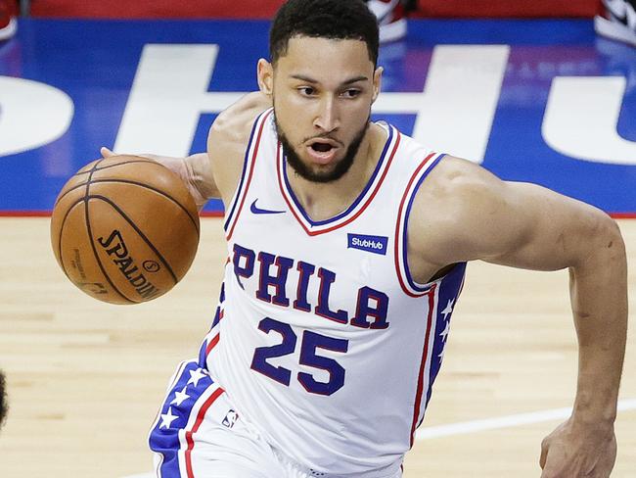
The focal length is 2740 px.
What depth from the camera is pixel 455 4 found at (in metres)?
19.8

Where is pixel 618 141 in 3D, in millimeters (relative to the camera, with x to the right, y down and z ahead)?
(1796, -581, 16375)

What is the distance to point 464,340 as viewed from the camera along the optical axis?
40.4 ft

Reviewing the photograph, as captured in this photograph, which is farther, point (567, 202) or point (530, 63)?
point (530, 63)

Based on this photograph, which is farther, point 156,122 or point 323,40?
point 156,122

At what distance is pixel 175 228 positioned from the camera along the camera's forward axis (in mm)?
8609

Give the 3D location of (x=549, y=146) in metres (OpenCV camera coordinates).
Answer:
(1.38, -0.55, 16.33)

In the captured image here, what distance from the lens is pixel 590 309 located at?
7.61 meters

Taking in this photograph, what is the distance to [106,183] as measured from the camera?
878cm

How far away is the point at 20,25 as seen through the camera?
66.1ft

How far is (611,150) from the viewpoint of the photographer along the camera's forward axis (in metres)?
16.2

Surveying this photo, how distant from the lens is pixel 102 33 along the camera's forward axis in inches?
776

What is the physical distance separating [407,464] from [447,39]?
8912 millimetres

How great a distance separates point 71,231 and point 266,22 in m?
11.5

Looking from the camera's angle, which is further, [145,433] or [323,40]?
[145,433]

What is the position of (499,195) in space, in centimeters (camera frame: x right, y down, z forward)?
(48, -11, 723)

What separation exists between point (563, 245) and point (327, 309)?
709 mm

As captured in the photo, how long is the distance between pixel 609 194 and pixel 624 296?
7533mm

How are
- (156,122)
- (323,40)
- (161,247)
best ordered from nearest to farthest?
(323,40) → (161,247) → (156,122)

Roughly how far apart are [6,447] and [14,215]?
418 centimetres

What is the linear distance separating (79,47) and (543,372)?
8.23 metres

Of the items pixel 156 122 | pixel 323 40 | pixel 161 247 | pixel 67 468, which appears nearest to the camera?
pixel 323 40

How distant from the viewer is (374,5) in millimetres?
19000
